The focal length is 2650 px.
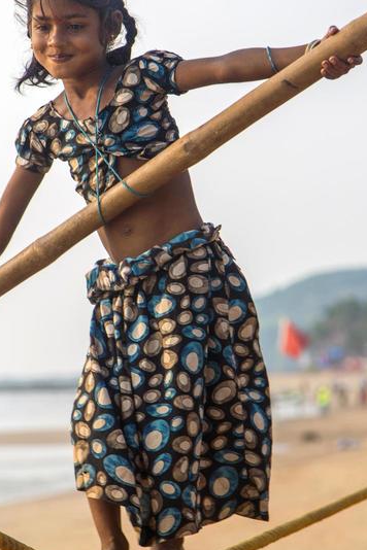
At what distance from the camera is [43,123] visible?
6658 millimetres

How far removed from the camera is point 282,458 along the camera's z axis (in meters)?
63.1

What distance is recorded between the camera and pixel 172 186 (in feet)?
20.9

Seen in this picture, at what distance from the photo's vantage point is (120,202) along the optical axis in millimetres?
5895

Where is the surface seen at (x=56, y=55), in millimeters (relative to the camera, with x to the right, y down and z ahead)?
(-300, -520, 6251)

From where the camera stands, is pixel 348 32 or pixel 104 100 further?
pixel 104 100

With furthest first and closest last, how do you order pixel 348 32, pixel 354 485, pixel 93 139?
pixel 354 485
pixel 93 139
pixel 348 32

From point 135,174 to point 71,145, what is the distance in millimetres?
646

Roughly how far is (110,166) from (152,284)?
0.30 meters

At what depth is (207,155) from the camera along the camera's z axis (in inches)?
221

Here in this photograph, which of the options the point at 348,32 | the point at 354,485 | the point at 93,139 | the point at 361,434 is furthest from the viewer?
the point at 361,434

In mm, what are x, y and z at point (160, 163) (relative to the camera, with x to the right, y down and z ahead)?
(-50, -243, 5763)

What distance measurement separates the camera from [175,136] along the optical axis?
21.3 feet

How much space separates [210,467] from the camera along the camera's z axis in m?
6.44

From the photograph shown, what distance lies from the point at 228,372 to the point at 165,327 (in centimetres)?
24

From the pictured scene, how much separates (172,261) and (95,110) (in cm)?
42

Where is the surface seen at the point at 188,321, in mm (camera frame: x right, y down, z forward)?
(11, 110, 6218)

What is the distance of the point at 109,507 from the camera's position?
20.7ft

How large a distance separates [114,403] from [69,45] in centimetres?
86

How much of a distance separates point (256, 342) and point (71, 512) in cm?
3702

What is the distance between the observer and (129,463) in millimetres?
6239

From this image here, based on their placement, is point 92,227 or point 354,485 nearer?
point 92,227

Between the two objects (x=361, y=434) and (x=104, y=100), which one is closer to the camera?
(x=104, y=100)
